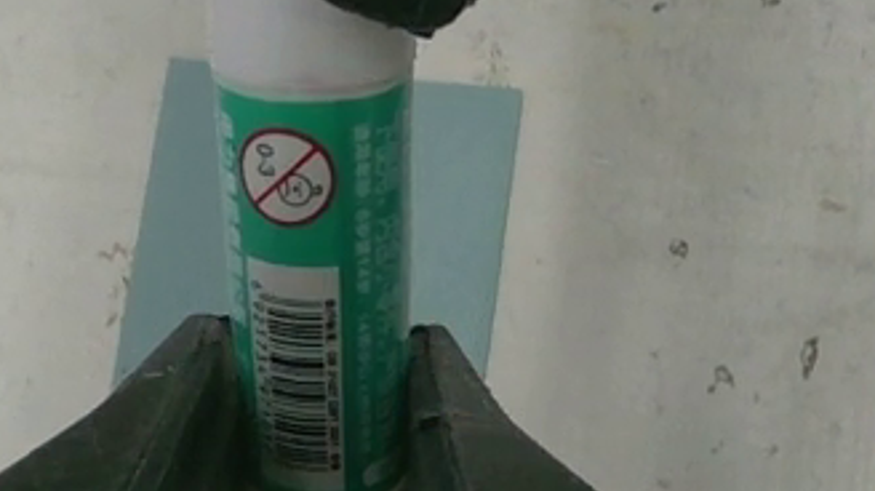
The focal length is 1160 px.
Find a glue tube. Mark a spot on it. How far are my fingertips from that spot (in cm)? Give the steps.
Where the fingertips would meet: at (324, 348), depth ≈ 14.9 cm
Glue tube: at (310, 68), depth ≈ 10.5 cm
Ahead = object depth − fingertip depth = 10.5 − 14.9 = -4.4 cm
Right of the fingertips ≈ 0.0 cm
Down from the fingertips ≈ -3.0 cm
Straight-line distance = √(ahead² + right² + down²) = √((-4.4)² + 0.0² + (-3.0)²) = 5.3 cm
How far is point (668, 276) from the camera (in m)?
0.323
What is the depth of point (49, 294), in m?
0.358
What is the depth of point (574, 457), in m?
0.319
